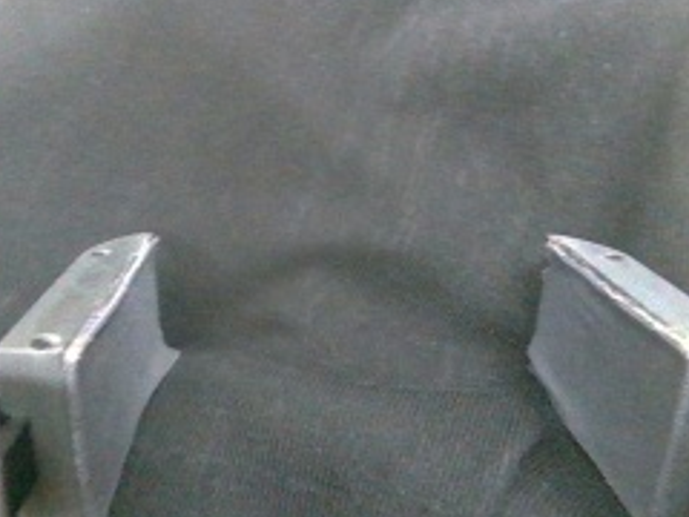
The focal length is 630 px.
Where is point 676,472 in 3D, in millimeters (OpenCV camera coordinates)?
(36, 24, 73)

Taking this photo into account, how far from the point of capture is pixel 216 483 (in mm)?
85

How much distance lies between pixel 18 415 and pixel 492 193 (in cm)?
8.1

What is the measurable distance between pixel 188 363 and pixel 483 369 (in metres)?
0.046

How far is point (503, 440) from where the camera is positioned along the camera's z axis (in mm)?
91

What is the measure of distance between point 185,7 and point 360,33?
0.130 feet

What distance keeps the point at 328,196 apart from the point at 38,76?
0.063 metres

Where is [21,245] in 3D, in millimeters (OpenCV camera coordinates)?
(-55, -2, 101)

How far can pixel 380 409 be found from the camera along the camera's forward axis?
0.305 feet

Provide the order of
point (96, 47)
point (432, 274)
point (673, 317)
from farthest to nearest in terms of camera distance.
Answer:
point (96, 47), point (432, 274), point (673, 317)

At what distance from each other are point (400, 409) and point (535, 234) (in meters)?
0.037

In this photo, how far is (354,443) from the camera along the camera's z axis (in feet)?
0.291

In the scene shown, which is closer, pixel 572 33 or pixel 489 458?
pixel 489 458

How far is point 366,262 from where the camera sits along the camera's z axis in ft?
0.341

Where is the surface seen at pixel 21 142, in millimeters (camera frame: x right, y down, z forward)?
(-60, -22, 111)

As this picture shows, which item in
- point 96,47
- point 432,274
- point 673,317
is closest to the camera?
point 673,317

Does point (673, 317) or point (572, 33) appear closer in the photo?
point (673, 317)

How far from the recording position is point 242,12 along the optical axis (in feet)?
0.447

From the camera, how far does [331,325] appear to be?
0.325ft

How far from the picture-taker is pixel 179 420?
9.0cm

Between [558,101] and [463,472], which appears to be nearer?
[463,472]

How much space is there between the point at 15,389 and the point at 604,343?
0.233 feet

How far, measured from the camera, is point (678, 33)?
0.125 m
